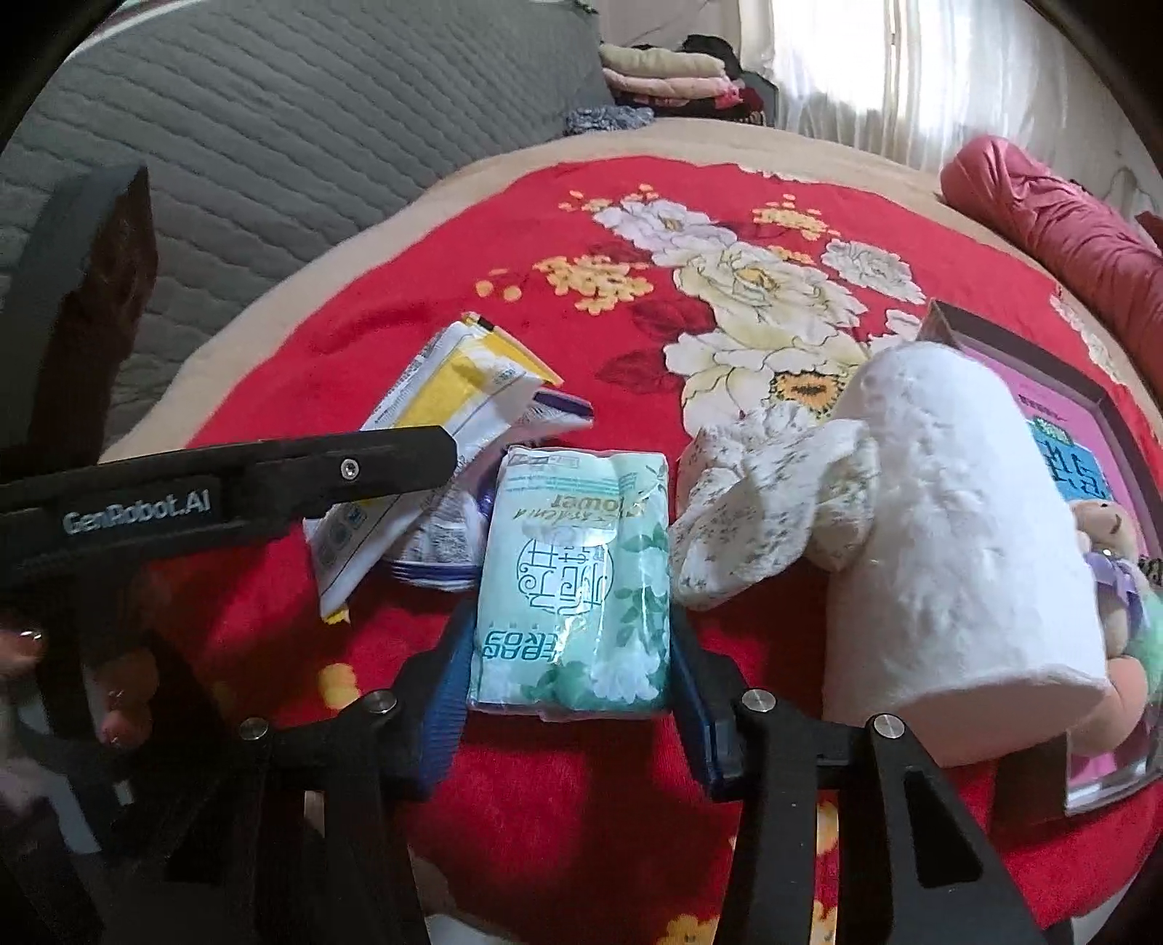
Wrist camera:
<question>Is the mint-green tissue pack at (573, 568) over 0.03 m across? Format: JSON</question>
<answer>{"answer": true}</answer>
<question>To reach the crumpled floral cloth at (756, 509), which way would the yellow packet at (435, 406) need to slide across the image, right or left? Format: JSON</question>
<answer>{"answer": "right"}</answer>
<question>Horizontally in the photo, is the path from the yellow packet at (435, 406) to the white paper roll at (959, 552) to the right or to the left? Format: JSON</question>
<answer>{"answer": "right"}</answer>
